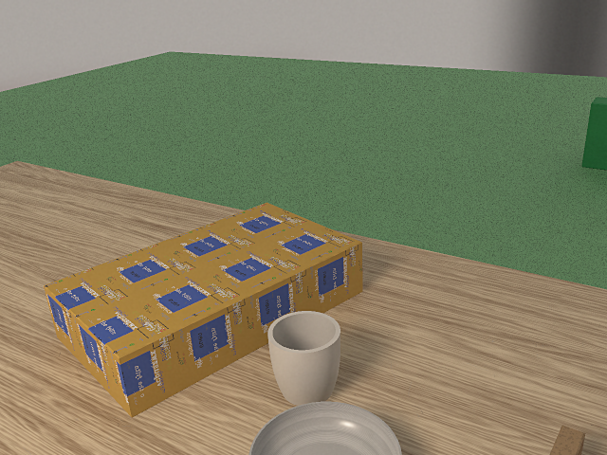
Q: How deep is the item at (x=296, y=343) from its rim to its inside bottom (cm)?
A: Approx. 4.1 centimetres.
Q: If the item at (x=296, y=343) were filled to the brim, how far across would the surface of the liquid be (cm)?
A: Approx. 4.0 centimetres.
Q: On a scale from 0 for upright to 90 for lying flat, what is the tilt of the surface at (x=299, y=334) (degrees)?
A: Approx. 3 deg.
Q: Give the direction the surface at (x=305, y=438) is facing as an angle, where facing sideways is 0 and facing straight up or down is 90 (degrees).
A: Approx. 62 deg.
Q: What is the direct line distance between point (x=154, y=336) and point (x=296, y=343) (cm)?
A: Approx. 9.3 centimetres.
